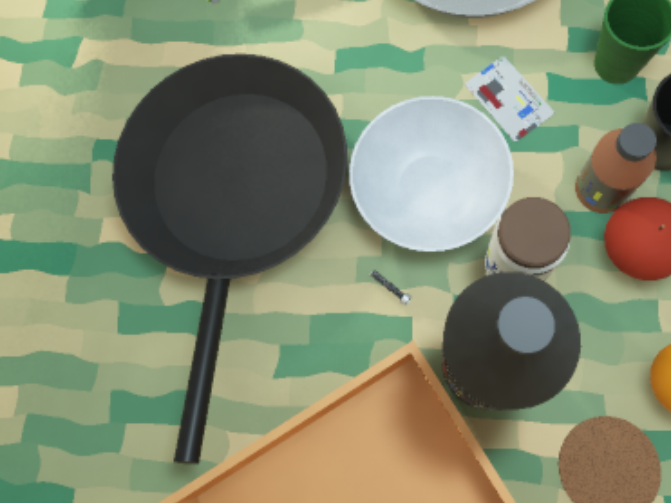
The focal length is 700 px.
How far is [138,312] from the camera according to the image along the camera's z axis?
73.5cm

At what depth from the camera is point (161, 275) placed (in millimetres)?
740

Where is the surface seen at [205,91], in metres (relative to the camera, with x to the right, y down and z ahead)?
(-0.140, -0.174, 0.762)

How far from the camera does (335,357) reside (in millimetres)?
696

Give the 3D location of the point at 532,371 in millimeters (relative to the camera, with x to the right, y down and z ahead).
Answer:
(116, 70, 407)

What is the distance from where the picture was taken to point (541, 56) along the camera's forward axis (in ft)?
2.408

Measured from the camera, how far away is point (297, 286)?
0.717 metres

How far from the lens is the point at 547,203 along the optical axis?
55.0 cm

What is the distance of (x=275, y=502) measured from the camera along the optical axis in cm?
67.2

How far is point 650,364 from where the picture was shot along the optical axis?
2.138 feet

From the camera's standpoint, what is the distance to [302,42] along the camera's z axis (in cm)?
77.7

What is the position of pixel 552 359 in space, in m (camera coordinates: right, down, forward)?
(0.128, 0.063, 0.408)
